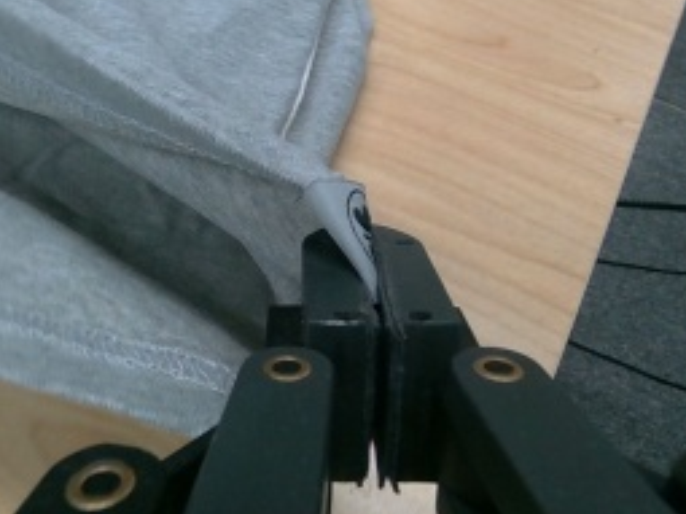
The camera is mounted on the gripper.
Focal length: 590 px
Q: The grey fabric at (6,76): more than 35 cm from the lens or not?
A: No.
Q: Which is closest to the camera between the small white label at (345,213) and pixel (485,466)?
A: Pixel (485,466).
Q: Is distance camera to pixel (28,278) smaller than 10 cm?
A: No.
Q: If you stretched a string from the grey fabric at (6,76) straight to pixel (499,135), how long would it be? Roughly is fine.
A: ~17 cm.
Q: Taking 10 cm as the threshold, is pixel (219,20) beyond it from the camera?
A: Yes.
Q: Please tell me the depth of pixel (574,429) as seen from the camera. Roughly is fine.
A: ~6 cm.
